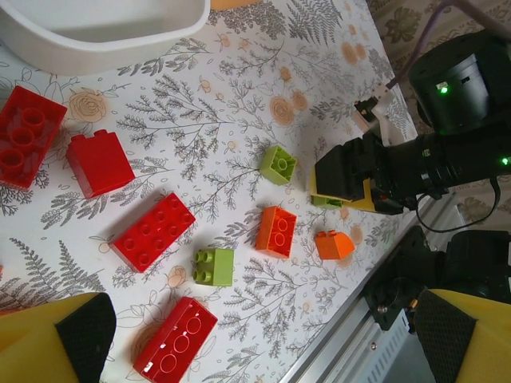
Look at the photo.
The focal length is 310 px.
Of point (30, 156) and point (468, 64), point (468, 64) is higher.
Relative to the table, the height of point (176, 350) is 22 mm.
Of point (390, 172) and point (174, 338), point (390, 172) is higher.
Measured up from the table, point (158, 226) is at 19 mm.
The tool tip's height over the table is 190 mm.
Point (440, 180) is 148 mm above the table.
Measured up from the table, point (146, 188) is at 0 mm.
